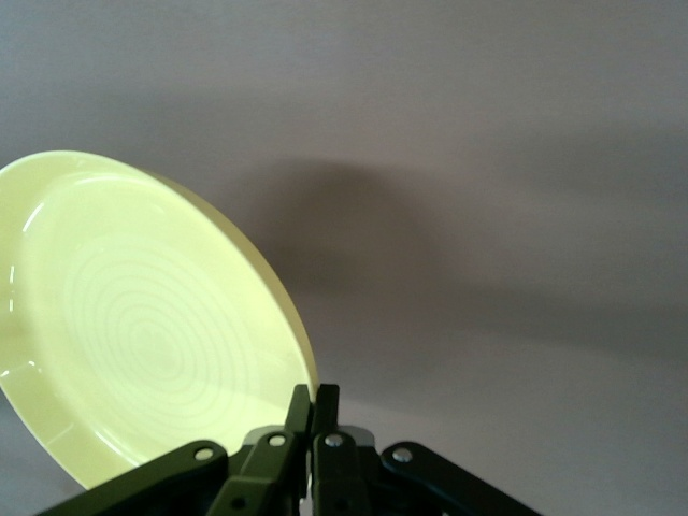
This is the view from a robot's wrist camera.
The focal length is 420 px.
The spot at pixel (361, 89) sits 24 centimeters from the camera.
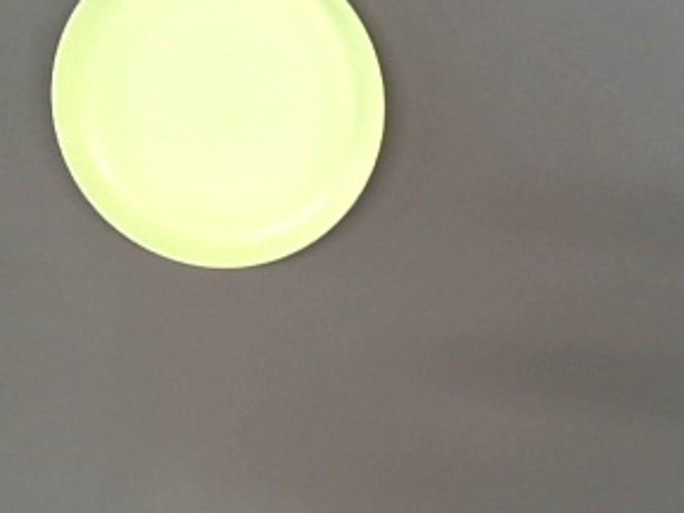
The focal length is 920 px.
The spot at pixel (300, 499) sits 62 centimeters from the camera.
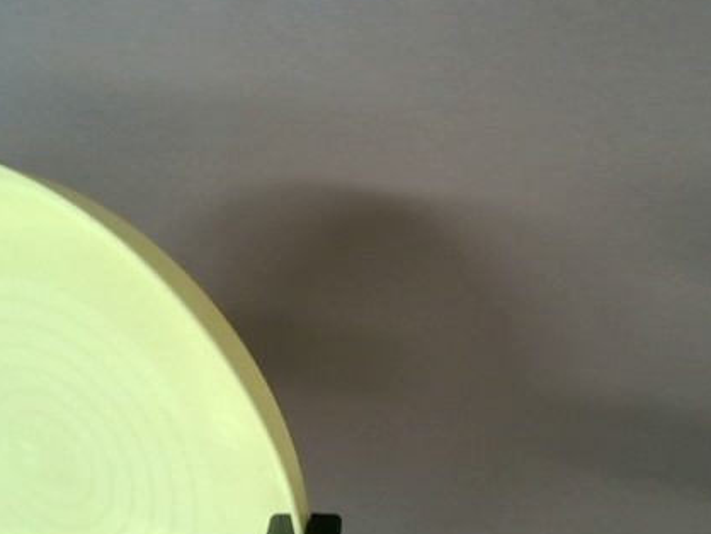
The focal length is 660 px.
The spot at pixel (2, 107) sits 31 centimeters from the camera.
